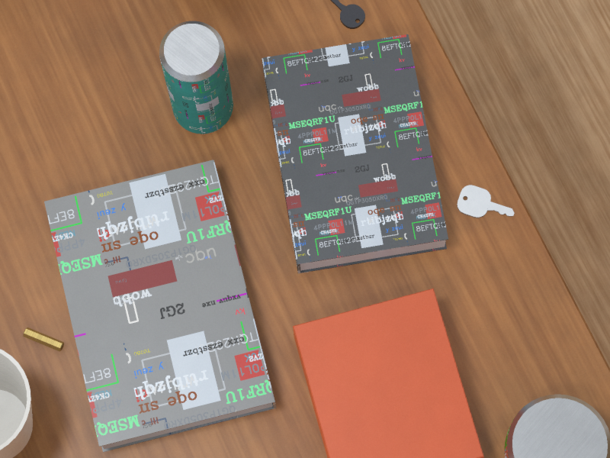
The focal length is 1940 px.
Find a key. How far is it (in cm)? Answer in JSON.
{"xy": [350, 14], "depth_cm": 171.5}
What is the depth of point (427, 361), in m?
1.586
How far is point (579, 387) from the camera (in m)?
1.619
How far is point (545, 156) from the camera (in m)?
2.340
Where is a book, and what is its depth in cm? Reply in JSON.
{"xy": [158, 306], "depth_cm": 161.8}
